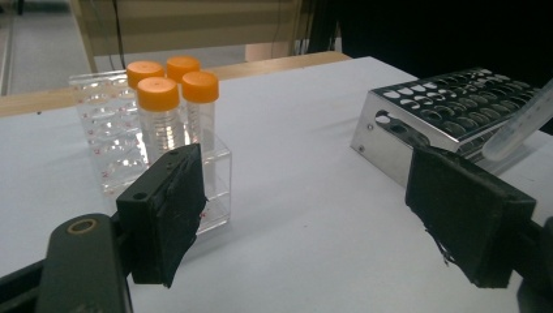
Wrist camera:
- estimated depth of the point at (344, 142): 342 millimetres
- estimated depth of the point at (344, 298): 192 millimetres
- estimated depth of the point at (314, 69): 525 millimetres
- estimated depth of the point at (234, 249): 211 millimetres
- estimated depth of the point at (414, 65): 1139 millimetres
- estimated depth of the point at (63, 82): 1758 millimetres
